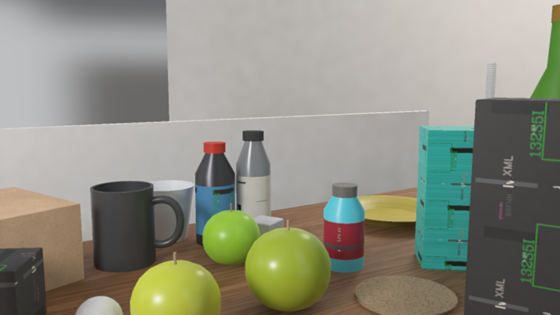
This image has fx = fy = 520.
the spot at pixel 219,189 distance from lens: 69.3 centimeters.
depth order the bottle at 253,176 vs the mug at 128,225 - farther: The bottle.
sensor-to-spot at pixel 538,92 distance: 55.4 centimeters.
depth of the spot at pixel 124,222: 60.1 centimeters.
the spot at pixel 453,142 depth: 59.6 centimeters.
